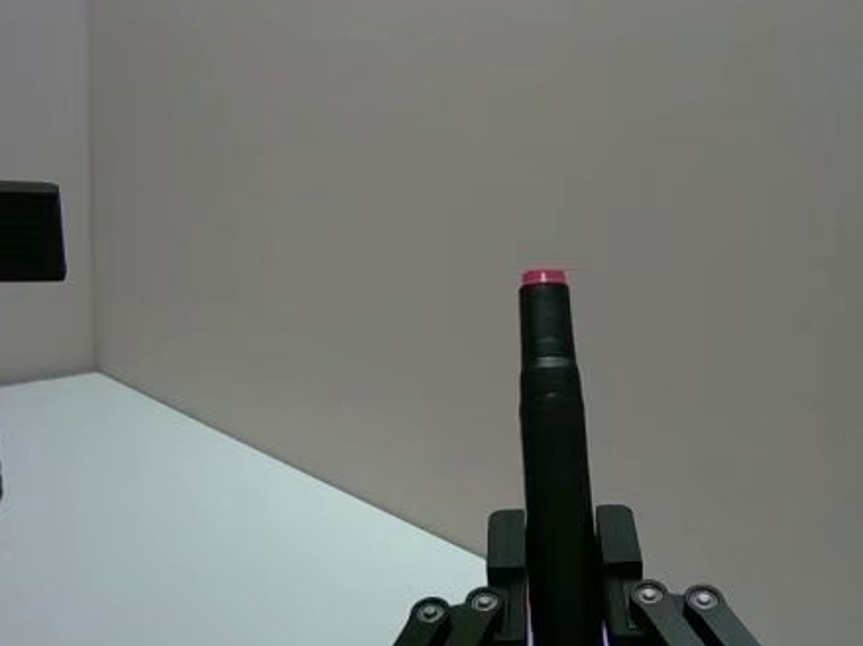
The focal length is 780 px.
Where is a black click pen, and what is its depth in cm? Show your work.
Pixel: (567, 607)
Opposite edges: (526, 481), (589, 477)
Span in the image = sqrt((589 - 526)**2 + (481 - 477)**2) = 63 px
True span ~ 1.2 cm
Distance from the camera = focal length * true span / span in the image = 780 * 1.2 / 63 = 14.9 cm
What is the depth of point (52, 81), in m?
0.719
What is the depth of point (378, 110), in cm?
56.7
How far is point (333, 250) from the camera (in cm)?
60.7
